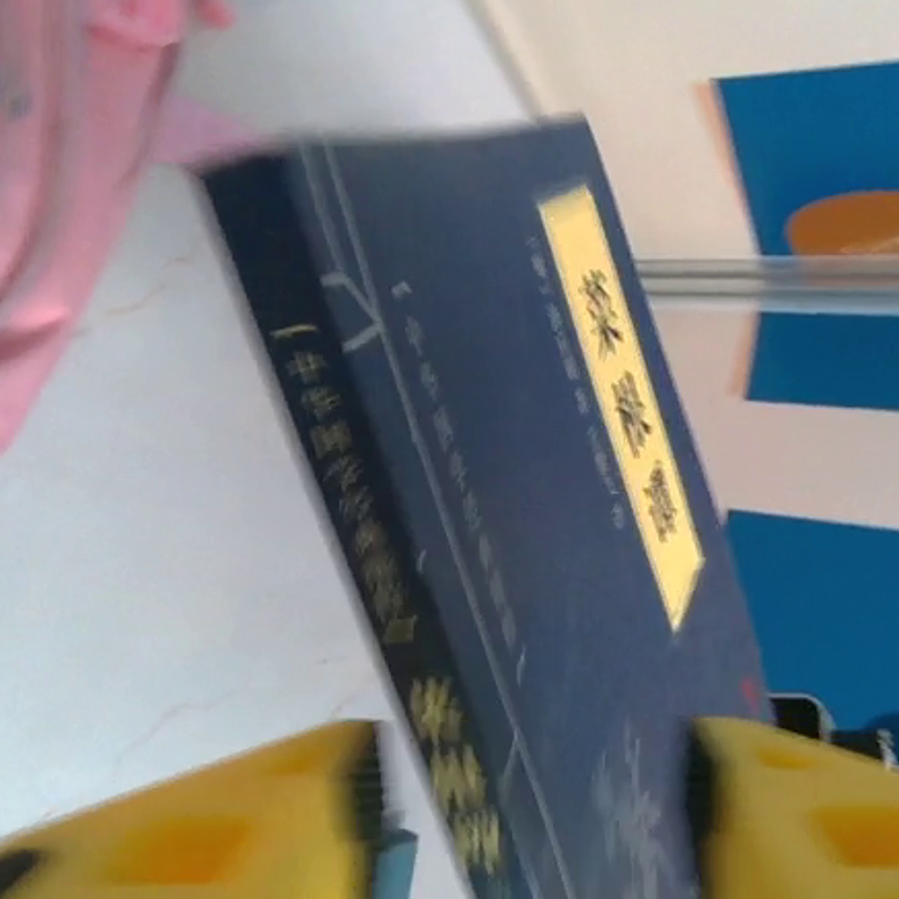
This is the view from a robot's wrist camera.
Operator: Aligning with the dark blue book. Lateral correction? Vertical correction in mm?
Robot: left: 12 millimetres / up: 44 millimetres
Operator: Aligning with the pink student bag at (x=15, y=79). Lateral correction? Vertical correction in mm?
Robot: left: 133 millimetres / up: 71 millimetres
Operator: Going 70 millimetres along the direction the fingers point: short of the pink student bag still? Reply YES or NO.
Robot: YES
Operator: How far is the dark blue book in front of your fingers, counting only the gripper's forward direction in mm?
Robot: roughly 38 millimetres
